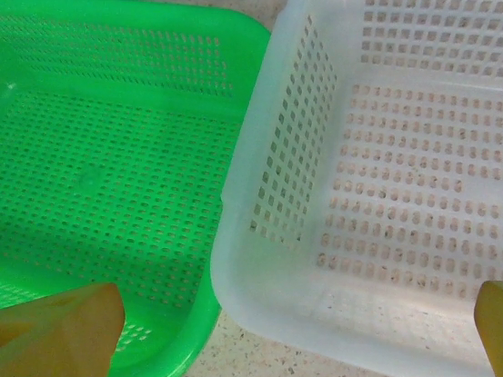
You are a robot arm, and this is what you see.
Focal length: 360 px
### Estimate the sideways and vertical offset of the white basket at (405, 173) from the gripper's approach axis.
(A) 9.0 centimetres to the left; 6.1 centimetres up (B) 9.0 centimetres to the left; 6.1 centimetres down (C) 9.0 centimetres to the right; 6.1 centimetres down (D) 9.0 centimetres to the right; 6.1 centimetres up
C

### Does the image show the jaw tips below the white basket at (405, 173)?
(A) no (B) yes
B

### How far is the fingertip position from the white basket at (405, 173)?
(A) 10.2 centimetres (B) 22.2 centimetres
B

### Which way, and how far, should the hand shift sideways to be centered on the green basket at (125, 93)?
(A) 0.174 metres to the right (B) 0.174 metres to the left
B

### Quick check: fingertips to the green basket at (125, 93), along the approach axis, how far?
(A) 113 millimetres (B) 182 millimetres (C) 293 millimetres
C

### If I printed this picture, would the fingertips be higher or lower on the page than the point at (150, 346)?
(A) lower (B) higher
B

